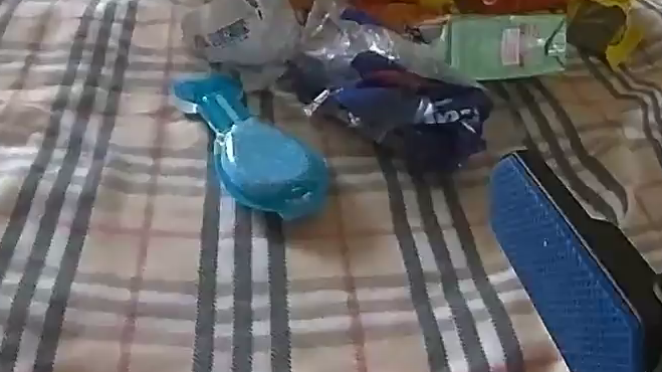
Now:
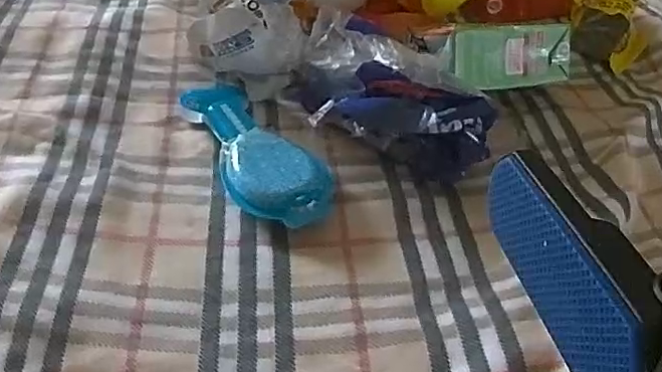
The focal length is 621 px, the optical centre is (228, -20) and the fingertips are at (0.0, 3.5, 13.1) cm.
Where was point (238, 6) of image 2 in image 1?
out of view
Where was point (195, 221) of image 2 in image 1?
[190, 212]
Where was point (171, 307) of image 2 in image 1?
[165, 299]
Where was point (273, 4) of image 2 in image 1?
out of view
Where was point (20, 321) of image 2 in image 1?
[13, 313]
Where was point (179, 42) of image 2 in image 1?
[173, 33]
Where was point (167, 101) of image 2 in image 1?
[161, 91]
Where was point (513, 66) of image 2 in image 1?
[509, 57]
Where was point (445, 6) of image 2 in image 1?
out of view
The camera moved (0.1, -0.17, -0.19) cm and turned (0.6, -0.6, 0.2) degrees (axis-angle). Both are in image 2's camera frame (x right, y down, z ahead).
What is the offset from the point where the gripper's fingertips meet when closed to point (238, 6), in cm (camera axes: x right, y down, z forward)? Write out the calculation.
Match in image 1: out of view, so can't triangulate
Depth ≈ 32.5 cm
Right of the camera = (x - centre x) * depth / focal length = (238 - 228) * 32.5 / 621 = 0.5 cm
Down from the camera = (y - centre y) * depth / focal length = (6 - (-20)) * 32.5 / 621 = 1.4 cm
From the fingertips = (right, down, depth) - fingertips = (0.5, 1.4, 32.5) - (0.0, 3.5, 13.1) = (0.5, -2.1, 19.4) cm
Between the fingers? no
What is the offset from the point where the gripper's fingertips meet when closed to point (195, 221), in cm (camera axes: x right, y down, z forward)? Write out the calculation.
Match in image 1: (190, 212)
Lens distortion: too large to triangulate
Depth ≈ 24.3 cm
Right of the camera ≈ -1.3 cm
Down from the camera ≈ 9.9 cm
From the fingertips = (right, down, depth) - fingertips = (-1.3, 9.9, 24.3) - (0.0, 3.5, 13.1) = (-1.3, 6.4, 11.2) cm
Between the fingers? no
